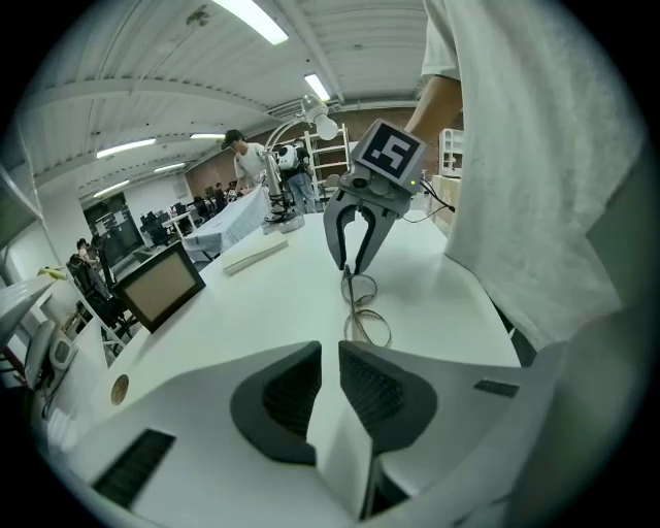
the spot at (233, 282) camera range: 29 centimetres.
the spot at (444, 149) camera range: 315 centimetres.
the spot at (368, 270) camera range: 27 centimetres.
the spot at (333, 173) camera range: 414 centimetres.
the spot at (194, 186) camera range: 479 centimetres.
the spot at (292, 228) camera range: 48 centimetres.
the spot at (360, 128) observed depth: 352 centimetres.
